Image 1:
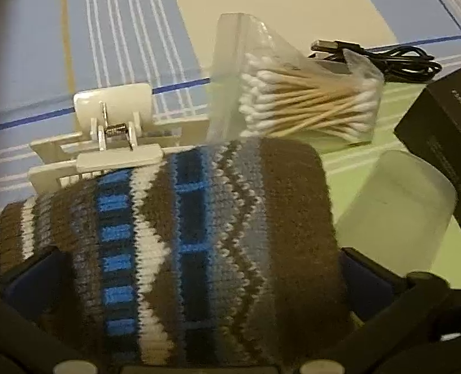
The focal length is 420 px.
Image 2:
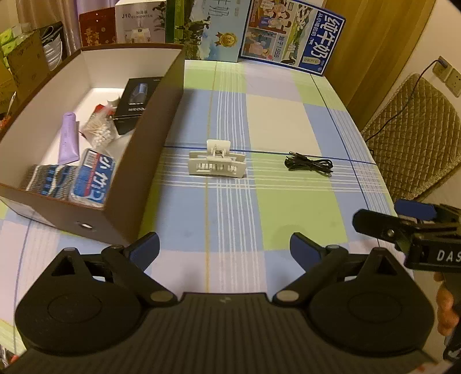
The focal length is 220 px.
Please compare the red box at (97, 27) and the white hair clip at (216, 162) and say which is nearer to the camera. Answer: The white hair clip.
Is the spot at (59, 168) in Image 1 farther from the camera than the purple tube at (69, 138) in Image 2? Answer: No.
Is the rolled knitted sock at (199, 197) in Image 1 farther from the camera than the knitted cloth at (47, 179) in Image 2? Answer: No.
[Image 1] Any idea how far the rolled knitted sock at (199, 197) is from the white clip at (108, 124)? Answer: 5.5 centimeters.
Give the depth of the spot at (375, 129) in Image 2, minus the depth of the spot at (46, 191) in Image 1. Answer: 59.6 centimeters.
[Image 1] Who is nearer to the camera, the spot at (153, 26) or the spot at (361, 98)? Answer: The spot at (361, 98).
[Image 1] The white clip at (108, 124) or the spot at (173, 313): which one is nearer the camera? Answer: The spot at (173, 313).
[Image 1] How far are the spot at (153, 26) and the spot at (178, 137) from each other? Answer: 10.4 centimeters.
